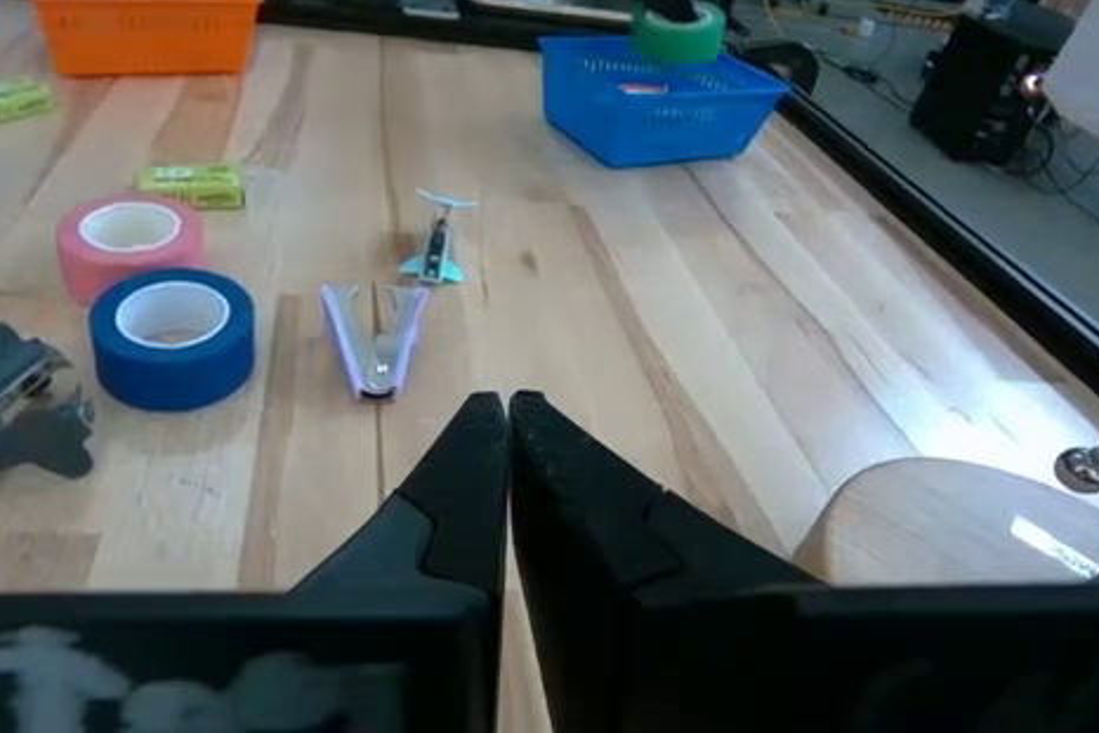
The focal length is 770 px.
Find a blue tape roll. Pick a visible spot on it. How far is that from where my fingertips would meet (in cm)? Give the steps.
Where the fingertips would meet: pixel (521, 437), depth ≈ 10.9 cm
Blue tape roll: pixel (173, 319), depth ≈ 29.7 cm
Forward = object depth - fingertip depth = 29.7 - 10.9 = 18.8 cm
Right of the fingertips ≈ -11.6 cm
Down from the fingertips ≈ -1.4 cm
Total distance = √(forward² + right² + down²) = √(18.8² + (-11.6)² + (-1.4)²) = 22.1 cm
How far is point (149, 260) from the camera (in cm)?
32.3
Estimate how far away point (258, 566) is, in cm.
23.8
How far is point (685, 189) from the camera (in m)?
0.502
